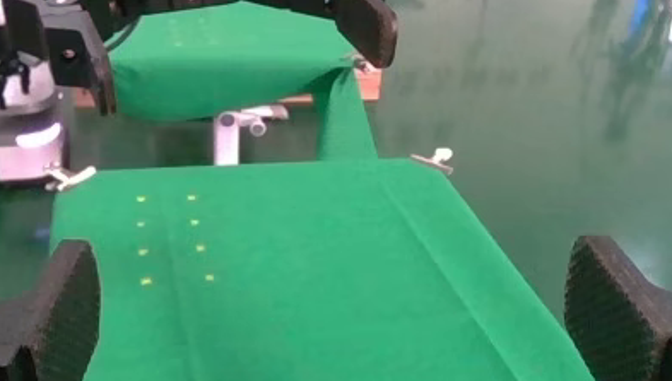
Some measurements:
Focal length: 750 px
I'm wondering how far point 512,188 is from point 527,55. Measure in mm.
~1053 millimetres
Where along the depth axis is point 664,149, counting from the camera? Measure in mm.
I'd say 2440 millimetres.
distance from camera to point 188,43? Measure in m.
1.516 metres, roughly.
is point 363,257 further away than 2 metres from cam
No
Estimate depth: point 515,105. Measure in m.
About 2.685 metres.
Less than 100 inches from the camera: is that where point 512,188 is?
Yes
